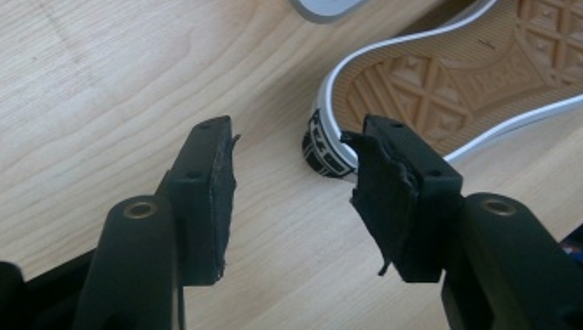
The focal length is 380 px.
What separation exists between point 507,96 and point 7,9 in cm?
29.4

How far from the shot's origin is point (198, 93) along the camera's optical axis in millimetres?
240

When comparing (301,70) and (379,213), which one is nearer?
(379,213)

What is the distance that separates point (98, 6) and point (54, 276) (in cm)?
21.9

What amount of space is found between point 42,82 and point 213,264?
0.21 m

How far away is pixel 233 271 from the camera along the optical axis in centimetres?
23.7

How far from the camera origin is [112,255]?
0.06m

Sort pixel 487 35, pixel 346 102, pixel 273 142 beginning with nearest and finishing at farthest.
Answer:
pixel 346 102 → pixel 487 35 → pixel 273 142

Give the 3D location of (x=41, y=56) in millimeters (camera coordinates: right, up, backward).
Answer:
(-156, 67, -225)

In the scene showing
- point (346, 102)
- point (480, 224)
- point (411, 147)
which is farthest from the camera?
point (346, 102)

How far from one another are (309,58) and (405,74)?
8.2 centimetres

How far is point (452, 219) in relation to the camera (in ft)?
0.28

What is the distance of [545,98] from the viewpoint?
7.97 inches

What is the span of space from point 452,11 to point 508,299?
0.26m

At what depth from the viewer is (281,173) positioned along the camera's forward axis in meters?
0.25

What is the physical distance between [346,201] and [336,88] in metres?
0.10

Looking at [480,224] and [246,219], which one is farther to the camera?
[246,219]

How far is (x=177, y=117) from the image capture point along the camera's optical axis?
237 millimetres

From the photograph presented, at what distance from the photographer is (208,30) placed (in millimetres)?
243

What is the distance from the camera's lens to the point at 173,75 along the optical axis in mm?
238

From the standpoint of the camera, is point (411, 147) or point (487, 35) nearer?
point (411, 147)

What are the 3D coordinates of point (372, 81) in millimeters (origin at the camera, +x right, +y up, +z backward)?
(39, 41, -184)

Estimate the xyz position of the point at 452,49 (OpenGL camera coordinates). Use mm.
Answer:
(84, 60, -201)
